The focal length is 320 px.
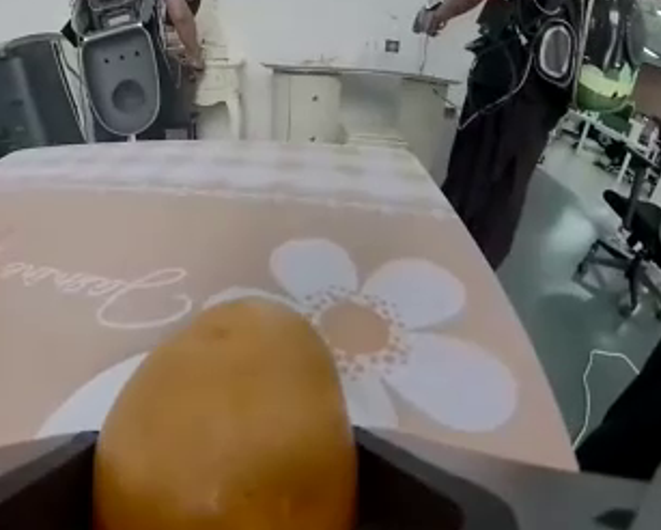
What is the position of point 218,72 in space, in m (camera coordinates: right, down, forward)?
(-0.602, -1.169, 1.703)

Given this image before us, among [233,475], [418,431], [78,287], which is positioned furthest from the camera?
[78,287]

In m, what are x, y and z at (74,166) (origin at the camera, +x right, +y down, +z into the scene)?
(-0.343, -0.144, 0.346)

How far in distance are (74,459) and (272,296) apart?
6.25 inches

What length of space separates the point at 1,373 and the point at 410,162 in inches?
18.85

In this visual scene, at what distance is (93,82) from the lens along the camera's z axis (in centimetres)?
102.0

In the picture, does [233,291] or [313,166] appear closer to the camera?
[233,291]

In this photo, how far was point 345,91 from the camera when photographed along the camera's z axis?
2.032 meters

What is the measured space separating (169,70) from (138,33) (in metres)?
0.194

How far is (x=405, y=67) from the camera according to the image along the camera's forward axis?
72.46 inches

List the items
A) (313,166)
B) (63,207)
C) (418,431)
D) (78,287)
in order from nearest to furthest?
(418,431) → (78,287) → (63,207) → (313,166)

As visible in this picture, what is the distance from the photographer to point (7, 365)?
0.118 m

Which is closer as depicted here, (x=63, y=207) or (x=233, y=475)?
(x=233, y=475)

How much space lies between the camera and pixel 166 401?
5.9 cm

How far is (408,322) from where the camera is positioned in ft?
0.678

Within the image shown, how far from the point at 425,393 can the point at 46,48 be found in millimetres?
2242

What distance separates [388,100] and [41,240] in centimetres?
227.1

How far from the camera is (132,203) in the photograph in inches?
10.94

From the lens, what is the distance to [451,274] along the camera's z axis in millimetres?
253

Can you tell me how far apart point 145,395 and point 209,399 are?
1.7cm

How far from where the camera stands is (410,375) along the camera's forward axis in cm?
17.5

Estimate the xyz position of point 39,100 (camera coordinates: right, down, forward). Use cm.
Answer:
(-160.3, -102.0, 127.2)

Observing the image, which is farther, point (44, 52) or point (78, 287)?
point (44, 52)
